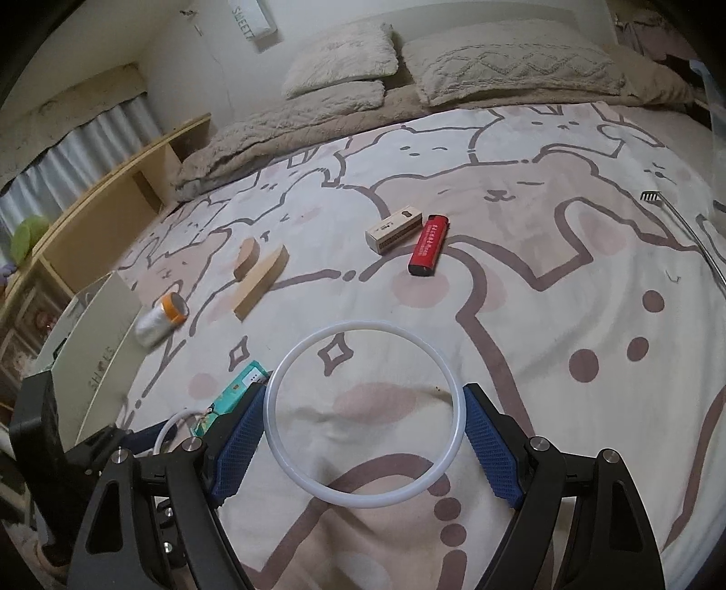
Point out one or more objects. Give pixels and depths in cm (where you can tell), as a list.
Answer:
- red lighter [428, 245]: 22.3 cm
- white shoe box [90, 362]
- small pale box [394, 229]: 24.3 cm

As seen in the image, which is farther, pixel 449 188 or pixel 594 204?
pixel 449 188

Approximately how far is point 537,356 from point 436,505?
3.78 inches

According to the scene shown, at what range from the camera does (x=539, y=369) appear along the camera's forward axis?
0.428 feet

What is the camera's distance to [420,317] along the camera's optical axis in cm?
18.7

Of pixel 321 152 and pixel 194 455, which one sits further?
pixel 321 152

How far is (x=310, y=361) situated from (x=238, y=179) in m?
0.82

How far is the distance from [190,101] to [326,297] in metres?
1.49

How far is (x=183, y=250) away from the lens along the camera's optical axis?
0.53 metres

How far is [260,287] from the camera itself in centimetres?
27.3

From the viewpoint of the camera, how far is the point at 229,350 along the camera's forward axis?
0.24m

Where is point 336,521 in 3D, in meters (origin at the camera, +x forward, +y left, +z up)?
(0.113, 0.015, -0.106)

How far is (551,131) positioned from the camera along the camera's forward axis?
1.070ft

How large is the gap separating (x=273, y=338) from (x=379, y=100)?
0.70 m

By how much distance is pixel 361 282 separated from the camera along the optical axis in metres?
0.23

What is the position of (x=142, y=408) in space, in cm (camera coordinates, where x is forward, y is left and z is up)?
(22.7, 25.1, -10.8)

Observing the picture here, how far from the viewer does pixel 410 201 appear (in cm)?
29.9

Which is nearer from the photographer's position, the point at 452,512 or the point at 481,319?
the point at 452,512
